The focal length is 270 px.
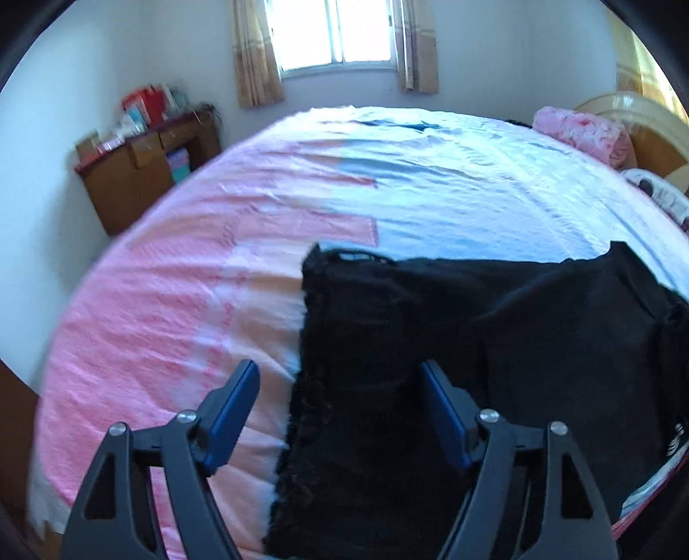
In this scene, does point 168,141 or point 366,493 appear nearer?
point 366,493

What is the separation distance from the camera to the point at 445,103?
1.600 meters

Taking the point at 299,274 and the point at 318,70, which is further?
the point at 318,70

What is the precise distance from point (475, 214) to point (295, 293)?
0.673 ft

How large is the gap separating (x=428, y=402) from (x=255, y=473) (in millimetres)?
90

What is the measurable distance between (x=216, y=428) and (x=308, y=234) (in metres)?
0.176

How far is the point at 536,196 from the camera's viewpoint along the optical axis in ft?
0.928

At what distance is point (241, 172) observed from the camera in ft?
1.010

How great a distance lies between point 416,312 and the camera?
11.8 centimetres

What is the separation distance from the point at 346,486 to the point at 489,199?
0.327m

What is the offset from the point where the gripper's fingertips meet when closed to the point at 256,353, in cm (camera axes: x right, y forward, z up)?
(-4.6, 1.5, 0.0)

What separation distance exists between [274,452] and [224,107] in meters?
2.495

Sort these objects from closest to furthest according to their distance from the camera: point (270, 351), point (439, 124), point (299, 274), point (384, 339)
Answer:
point (384, 339) < point (270, 351) < point (299, 274) < point (439, 124)

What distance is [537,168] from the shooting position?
385 mm

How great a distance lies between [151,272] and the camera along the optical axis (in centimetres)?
19.1

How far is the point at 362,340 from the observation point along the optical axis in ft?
0.362

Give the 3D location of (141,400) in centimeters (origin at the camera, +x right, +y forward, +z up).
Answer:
(-12.3, 12.2, -6.7)

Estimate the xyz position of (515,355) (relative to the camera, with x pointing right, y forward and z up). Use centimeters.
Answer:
(8.9, 10.7, -3.1)

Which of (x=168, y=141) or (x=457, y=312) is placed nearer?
(x=457, y=312)

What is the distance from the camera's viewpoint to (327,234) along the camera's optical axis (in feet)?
0.710

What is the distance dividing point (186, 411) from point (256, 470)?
61 millimetres

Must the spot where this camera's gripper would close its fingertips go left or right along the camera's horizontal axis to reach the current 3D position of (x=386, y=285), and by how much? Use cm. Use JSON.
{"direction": "right", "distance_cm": 2.4}

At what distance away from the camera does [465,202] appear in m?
0.263

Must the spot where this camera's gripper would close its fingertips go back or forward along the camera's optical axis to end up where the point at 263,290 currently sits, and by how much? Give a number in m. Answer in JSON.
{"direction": "forward", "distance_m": 0.044}

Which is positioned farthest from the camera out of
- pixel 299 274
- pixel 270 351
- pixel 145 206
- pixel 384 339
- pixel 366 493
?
pixel 145 206

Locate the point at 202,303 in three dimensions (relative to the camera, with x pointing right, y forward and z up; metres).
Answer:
(-0.094, 0.168, -0.006)

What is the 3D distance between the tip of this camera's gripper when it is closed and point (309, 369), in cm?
2.2
